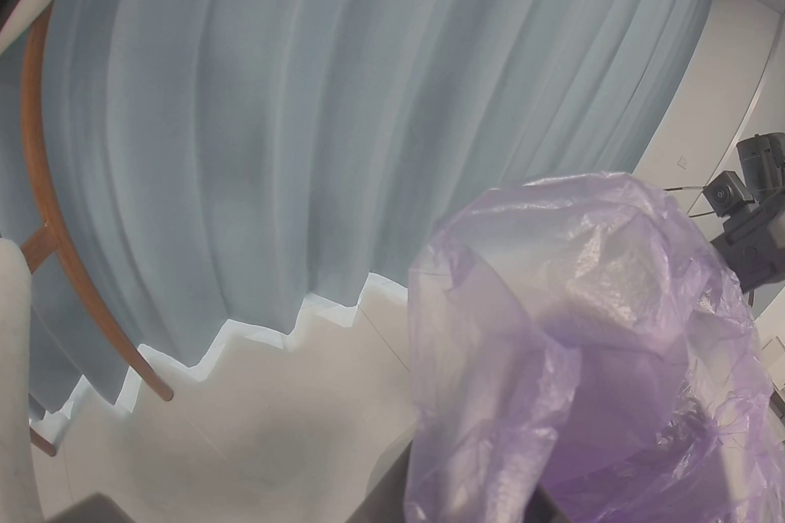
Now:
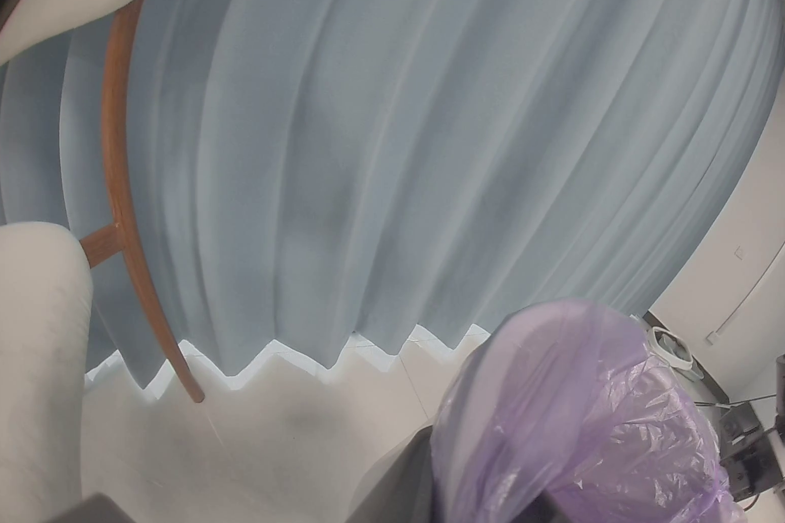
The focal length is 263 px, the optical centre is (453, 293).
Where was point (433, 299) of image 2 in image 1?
[380, 241]
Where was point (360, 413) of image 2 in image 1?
[330, 370]
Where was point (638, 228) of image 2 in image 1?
[578, 144]
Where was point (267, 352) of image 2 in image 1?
[225, 333]
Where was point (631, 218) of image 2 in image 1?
[569, 133]
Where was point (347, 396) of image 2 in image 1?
[314, 357]
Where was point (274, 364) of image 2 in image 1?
[234, 344]
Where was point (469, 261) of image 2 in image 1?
[407, 194]
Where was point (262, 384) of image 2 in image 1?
[227, 367]
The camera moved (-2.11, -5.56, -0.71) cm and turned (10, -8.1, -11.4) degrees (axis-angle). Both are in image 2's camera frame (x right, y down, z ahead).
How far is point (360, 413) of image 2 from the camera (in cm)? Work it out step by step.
In image 1: (330, 370)
Lens distortion: too large to triangulate
Depth ≈ 52.9 cm
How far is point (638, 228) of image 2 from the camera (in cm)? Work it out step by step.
In image 1: (578, 144)
Lens distortion: too large to triangulate
Depth ≈ 86.4 cm
